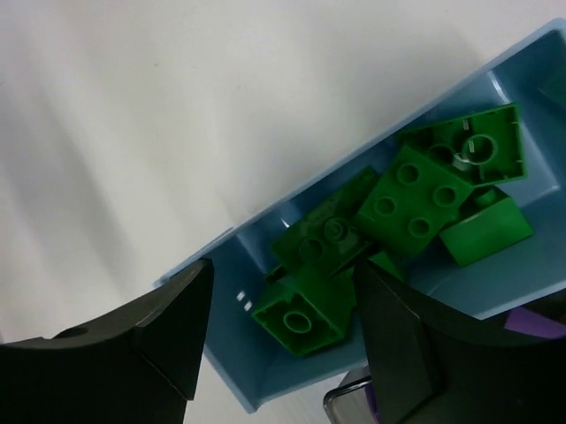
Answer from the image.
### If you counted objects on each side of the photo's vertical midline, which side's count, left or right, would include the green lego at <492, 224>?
Right.

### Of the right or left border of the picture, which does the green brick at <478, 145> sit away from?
Left.

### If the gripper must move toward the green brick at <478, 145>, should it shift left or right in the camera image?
Right.

